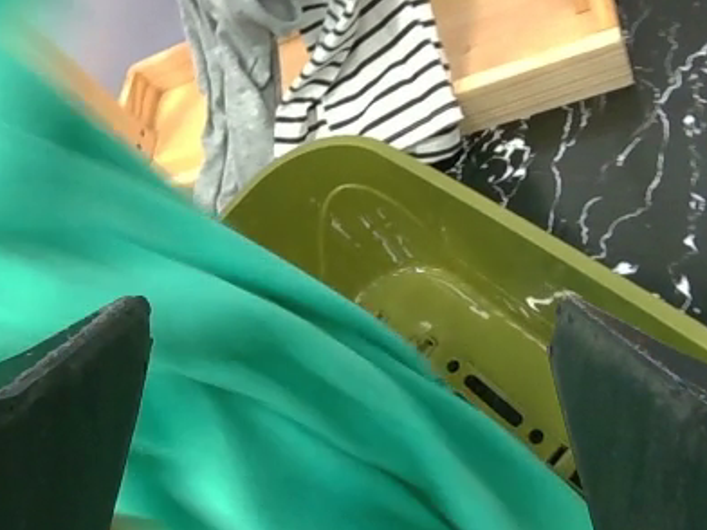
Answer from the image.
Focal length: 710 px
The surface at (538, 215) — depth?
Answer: It's about 0.549 meters away.
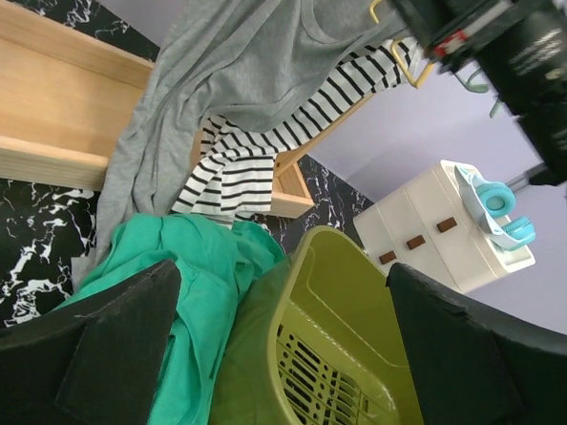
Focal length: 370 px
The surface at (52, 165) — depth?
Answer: It's about 0.415 meters away.
